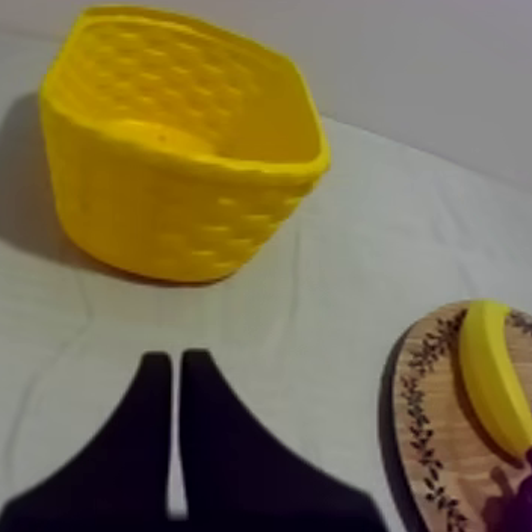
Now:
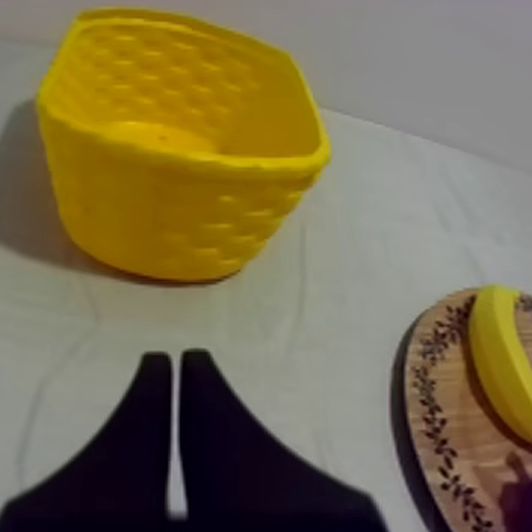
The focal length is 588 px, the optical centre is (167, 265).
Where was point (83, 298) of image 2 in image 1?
[77, 294]
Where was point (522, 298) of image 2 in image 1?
[512, 314]
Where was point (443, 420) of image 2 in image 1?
[430, 432]
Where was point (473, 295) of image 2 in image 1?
[464, 308]
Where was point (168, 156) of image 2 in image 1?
[169, 156]
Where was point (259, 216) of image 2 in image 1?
[256, 221]
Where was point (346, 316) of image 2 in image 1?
[338, 324]
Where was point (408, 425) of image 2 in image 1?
[395, 435]
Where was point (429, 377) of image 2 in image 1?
[418, 388]
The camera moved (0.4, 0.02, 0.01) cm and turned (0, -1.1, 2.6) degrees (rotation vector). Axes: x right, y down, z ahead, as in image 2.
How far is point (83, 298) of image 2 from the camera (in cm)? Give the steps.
Match in image 1: (77, 294)
Lens distortion: small
Corrected for the turn = (77, 294) rotated by (0, 1.1, -2.6) degrees = (90, 298)
Shift in x = 90 - 83 = 7 px, too small to triangulate
Depth by eye ≈ 38.7 cm
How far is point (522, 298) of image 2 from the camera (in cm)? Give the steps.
Match in image 1: (512, 314)
Lens distortion: too large to triangulate
Depth by eye ≈ 47.0 cm
